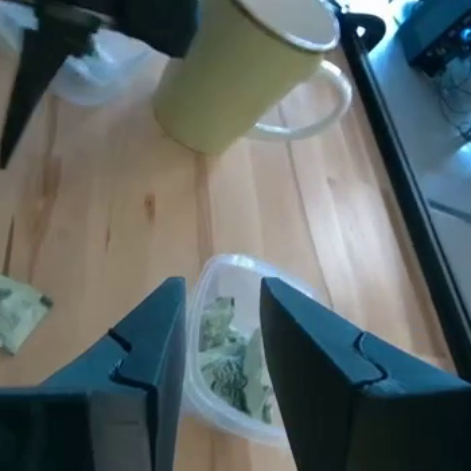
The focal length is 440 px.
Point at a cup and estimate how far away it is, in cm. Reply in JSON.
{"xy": [267, 35], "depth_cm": 24.9}
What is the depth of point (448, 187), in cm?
248.2
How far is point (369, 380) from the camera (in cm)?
6.2
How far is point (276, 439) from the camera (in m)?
0.195
